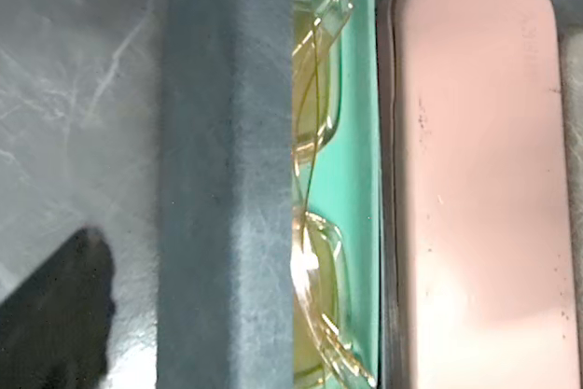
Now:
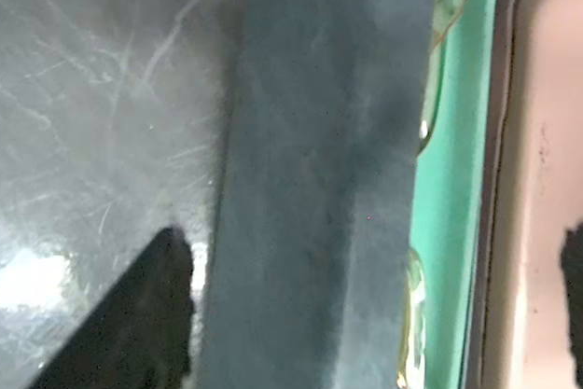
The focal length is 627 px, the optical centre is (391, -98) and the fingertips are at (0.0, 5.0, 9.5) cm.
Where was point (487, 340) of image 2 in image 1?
[399, 287]
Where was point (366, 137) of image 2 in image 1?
[248, 102]
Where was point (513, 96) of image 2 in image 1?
[397, 81]
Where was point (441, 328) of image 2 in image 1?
[362, 283]
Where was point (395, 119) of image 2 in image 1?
[269, 86]
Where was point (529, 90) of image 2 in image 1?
[406, 73]
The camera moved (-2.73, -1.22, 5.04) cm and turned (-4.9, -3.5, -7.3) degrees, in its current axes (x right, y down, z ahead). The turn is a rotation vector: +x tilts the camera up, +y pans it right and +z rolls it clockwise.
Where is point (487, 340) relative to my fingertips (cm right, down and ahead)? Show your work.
In image 1: (399, 287)
Lens distortion: small
Corrected for the turn = (399, 287) rotated by (4.9, 3.5, 7.3) degrees = (393, 217)
Disparity in y = 217 - 340 = -123 px
Pixels from centre = 217 - (-98) = 315 px
Depth = (focal length * move down - pixels from centre * move ahead) / disparity = (627 * (-1.22) - 315 * 5.04) / (-123) = (-764.94 - 1587.6) / (-123) = -2352.54 / (-123) = 19.1 cm
Right of the camera ≈ 3.0 cm
Down from the camera ≈ 12.5 cm
From the fingertips = (right, down, depth) - fingertips = (3.0, 12.5, 19.1) - (0.0, 5.0, 9.5) = (3.0, 7.5, 9.6) cm
Between the fingers? no
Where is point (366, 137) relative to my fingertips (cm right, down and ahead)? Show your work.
In image 1: (248, 102)
Lens distortion: small
Corrected for the turn = (248, 102) rotated by (4.9, 3.5, 7.3) degrees = (270, 26)
Disparity in y = 26 - 137 = -111 px
Pixels from centre = 26 - (-98) = 124 px
Depth = (focal length * move down - pixels from centre * move ahead) / disparity = (627 * (-1.22) - 124 * 5.04) / (-111) = (-764.94 - 624.96) / (-111) = -1389.9 / (-111) = 12.5 cm
Right of the camera ≈ -0.5 cm
Down from the camera ≈ 4.4 cm
From the fingertips = (right, down, depth) - fingertips = (-0.5, 4.4, 12.5) - (0.0, 5.0, 9.5) = (-0.5, -0.6, 3.0) cm
Between the fingers? no
